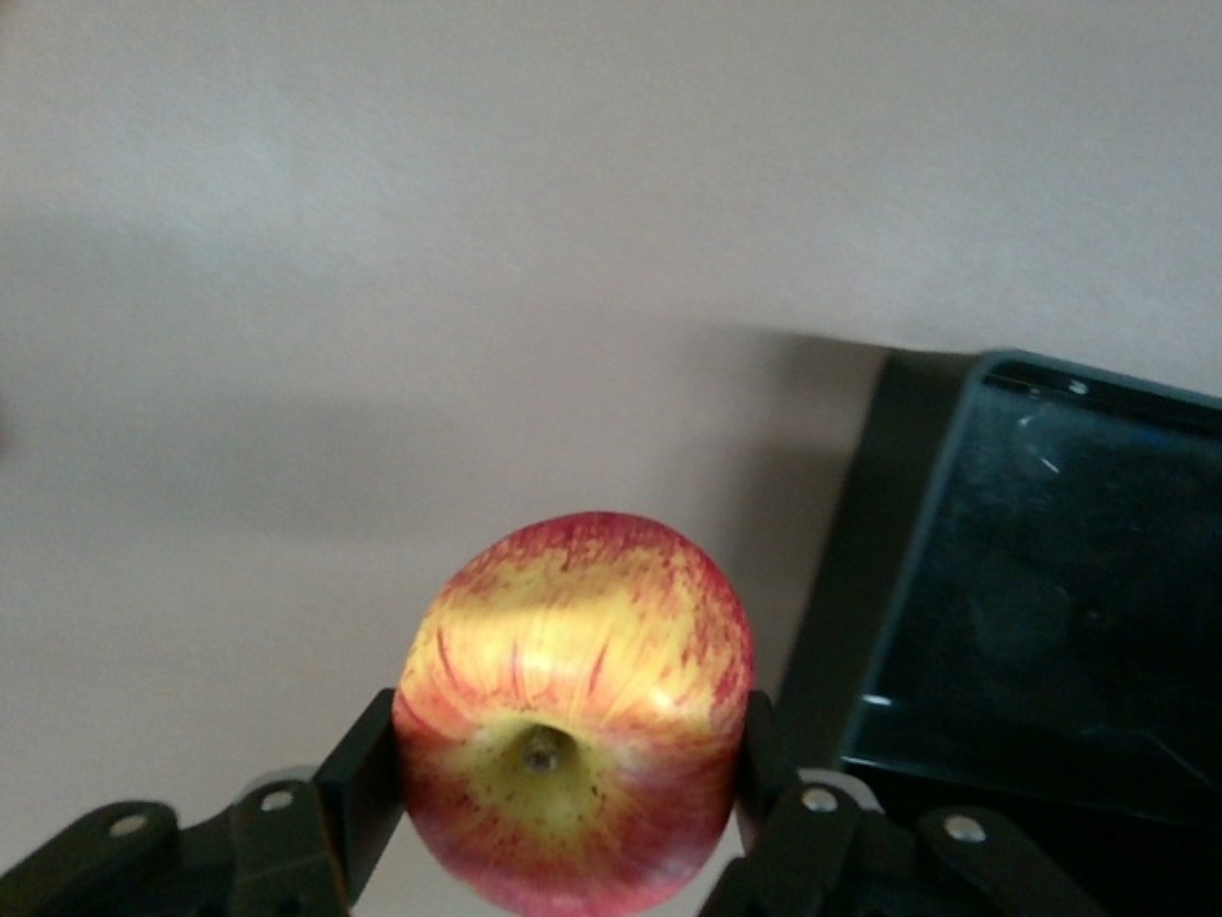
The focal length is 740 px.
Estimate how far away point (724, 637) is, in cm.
13.1
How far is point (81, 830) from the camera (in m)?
0.10
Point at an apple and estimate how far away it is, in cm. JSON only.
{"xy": [569, 698], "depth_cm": 11.9}
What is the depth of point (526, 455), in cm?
35.9
